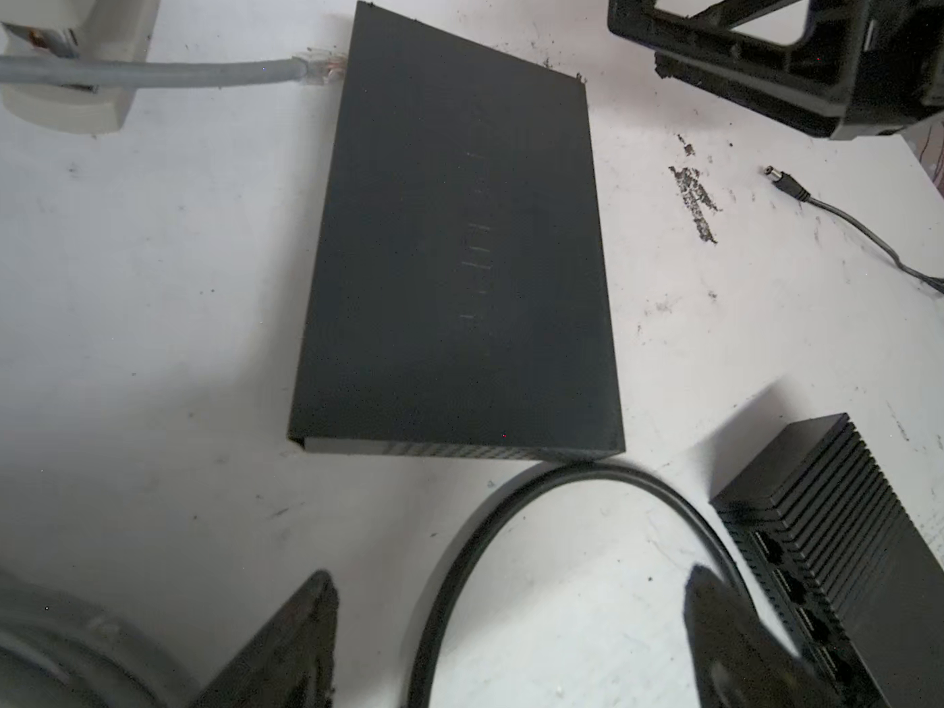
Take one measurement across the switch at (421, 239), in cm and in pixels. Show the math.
True span ≈ 10.2 cm
Edge pixels: (321, 223), (604, 270)
Span in the image = √((604 - 321)² + (270 - 223)²) = 287 px
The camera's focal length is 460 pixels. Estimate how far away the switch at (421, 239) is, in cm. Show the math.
Depth = focal length · true span / span in the image = 460 · 10.2 / 287 = 16.3 cm
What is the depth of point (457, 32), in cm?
23.1
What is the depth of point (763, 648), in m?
0.070
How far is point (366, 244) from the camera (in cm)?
14.3
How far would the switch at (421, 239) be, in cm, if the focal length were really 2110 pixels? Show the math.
Depth = focal length · true span / span in the image = 2110 · 10.2 / 287 = 75.0 cm
